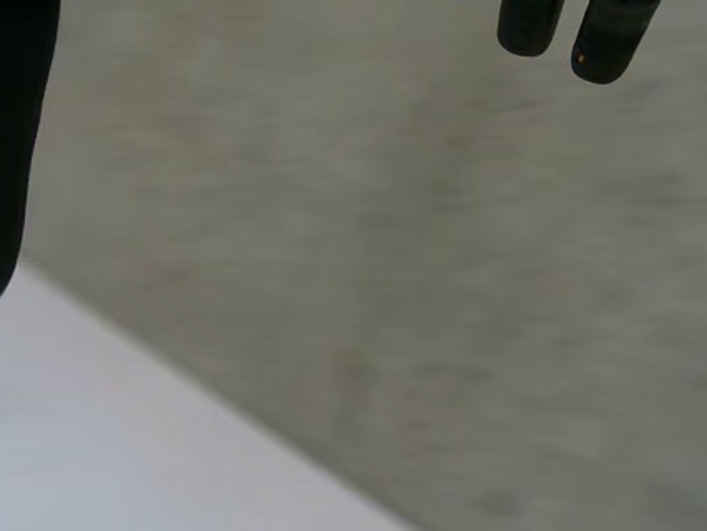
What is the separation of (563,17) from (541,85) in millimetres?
64

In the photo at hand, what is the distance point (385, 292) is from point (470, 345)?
0.321 feet

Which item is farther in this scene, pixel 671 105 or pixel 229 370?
pixel 229 370

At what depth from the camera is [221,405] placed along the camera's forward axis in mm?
719

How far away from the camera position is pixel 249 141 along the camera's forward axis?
2.355ft

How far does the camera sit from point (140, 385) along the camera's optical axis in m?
0.680

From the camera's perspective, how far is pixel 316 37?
0.688m

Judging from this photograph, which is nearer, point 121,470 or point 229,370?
point 121,470

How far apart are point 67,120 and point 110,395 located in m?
0.381

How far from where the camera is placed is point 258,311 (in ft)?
2.349

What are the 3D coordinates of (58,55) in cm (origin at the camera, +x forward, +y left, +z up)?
(82.1, 38.4, 27.4)

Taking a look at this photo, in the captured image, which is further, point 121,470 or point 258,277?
point 258,277

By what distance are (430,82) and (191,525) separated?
0.456 metres

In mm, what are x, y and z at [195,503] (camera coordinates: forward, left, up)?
(542, 132, -198)

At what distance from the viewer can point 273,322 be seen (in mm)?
711

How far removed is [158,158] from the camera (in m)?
0.761

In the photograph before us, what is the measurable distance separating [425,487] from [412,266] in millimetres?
218

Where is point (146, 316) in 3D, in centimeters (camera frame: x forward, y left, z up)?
(76.8, 24.6, -6.0)

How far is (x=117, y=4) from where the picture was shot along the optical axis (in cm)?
78.3

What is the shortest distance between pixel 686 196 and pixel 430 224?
0.224m

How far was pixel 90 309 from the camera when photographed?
31.22 inches
